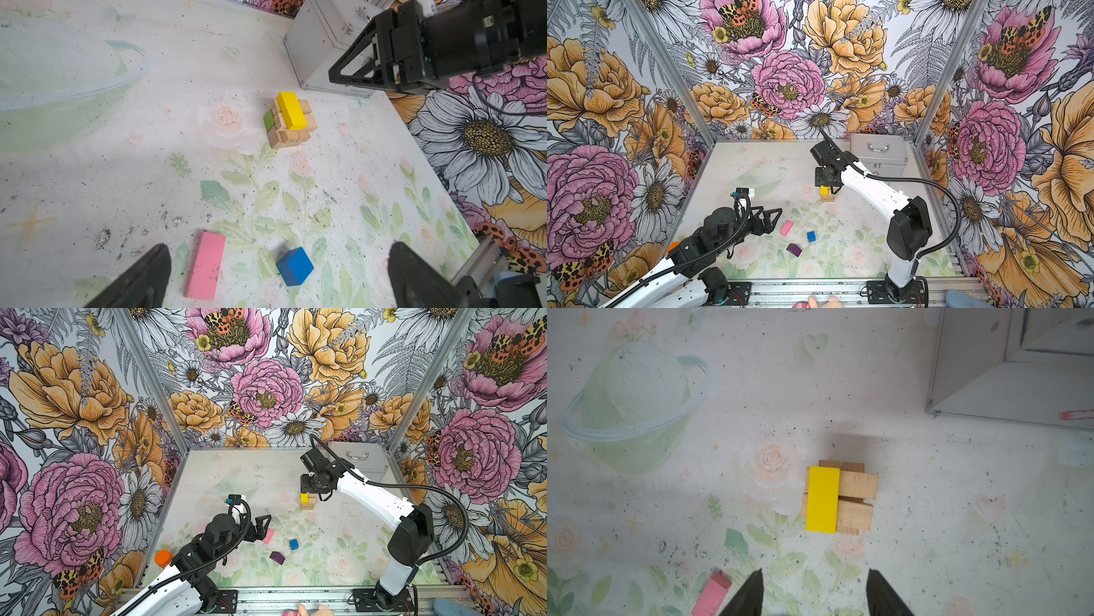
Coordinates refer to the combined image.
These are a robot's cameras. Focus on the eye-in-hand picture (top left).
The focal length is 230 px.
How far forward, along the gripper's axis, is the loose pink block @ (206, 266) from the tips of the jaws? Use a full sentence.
Only counting the approach direction, the loose pink block @ (206, 266) is forward of the fingertip plane by 99 mm.
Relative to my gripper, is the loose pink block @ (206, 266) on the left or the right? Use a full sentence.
From the hand's current position, the loose pink block @ (206, 266) is to the left.
